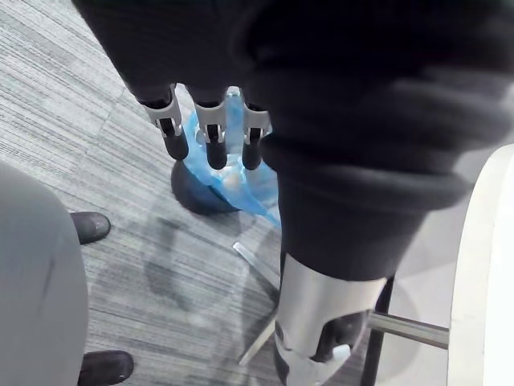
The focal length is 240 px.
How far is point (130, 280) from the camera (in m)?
0.537
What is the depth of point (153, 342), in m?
0.551
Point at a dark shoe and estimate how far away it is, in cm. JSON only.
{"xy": [91, 225], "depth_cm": 48.7}
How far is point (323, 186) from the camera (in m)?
0.060
